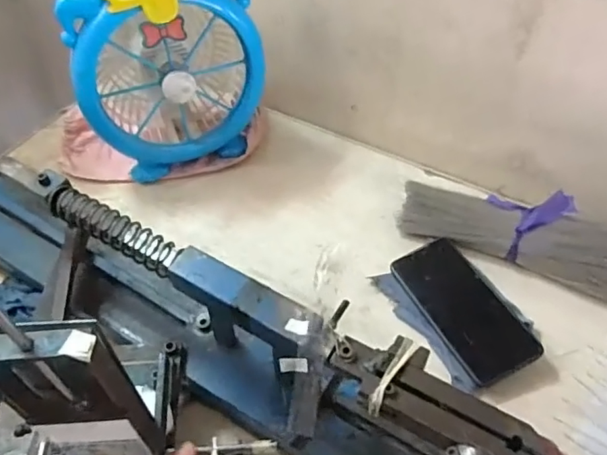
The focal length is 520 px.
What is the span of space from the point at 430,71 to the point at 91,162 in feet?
1.533

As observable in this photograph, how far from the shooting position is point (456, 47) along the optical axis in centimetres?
57.3

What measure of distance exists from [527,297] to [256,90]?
41.2cm

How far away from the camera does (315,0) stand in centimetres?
64.5

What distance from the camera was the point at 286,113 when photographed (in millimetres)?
767

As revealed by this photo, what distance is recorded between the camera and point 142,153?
26.39 inches

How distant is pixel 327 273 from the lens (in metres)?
0.378

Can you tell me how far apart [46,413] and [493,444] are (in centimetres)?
27.3

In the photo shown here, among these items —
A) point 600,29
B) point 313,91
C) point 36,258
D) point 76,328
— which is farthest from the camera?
point 313,91

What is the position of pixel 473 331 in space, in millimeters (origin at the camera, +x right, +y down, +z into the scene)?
(173, 106, 543)

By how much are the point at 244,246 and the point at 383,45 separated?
0.971ft

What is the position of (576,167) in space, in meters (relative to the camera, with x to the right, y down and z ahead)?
(0.312, -0.069, 0.612)

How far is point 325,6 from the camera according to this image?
2.112ft

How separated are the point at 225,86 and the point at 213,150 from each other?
10.4cm

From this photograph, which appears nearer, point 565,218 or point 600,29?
point 600,29

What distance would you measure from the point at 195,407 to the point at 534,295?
1.232 feet

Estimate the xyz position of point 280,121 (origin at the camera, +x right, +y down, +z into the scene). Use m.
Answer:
(-0.035, -0.156, 0.759)

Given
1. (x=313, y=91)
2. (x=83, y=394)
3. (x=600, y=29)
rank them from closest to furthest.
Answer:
(x=83, y=394) → (x=600, y=29) → (x=313, y=91)

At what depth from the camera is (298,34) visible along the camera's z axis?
689 millimetres

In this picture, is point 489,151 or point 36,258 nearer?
point 36,258

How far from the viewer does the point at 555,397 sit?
0.516 meters

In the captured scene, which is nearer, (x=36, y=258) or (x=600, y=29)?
(x=600, y=29)

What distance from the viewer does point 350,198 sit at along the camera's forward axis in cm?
67.9
